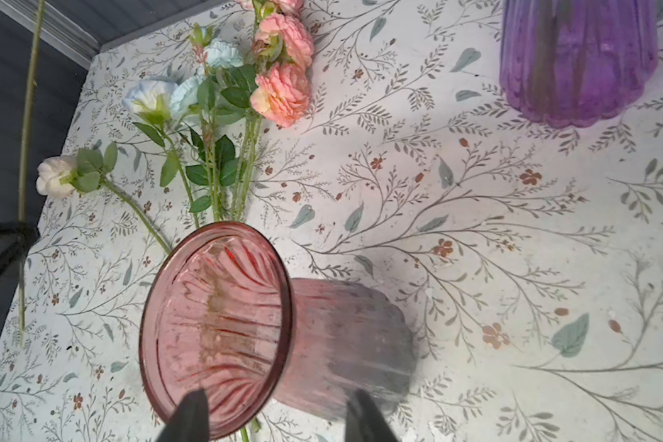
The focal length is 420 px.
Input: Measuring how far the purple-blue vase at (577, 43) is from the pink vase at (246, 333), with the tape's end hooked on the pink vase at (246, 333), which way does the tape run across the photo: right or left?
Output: right
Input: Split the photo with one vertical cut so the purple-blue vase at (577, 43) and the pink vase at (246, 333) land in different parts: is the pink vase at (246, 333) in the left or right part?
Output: left
